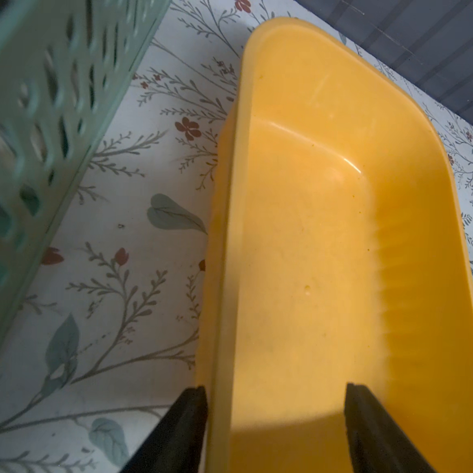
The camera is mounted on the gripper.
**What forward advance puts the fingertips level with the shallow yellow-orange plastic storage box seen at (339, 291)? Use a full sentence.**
The gripper's remaining advance to be level with the shallow yellow-orange plastic storage box seen at (339, 291) is 98 mm.

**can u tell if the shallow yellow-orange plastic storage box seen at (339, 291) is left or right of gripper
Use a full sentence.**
With the gripper as reference, the shallow yellow-orange plastic storage box seen at (339, 291) sits to the right.

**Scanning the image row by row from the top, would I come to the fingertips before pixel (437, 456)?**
Yes.

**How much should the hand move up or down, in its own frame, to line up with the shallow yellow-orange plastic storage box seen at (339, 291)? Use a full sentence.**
The TCP, moving up or down in the gripper's frame to center on the shallow yellow-orange plastic storage box seen at (339, 291), needs to go 29 mm down.

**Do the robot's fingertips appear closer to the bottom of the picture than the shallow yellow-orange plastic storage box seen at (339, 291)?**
Yes.

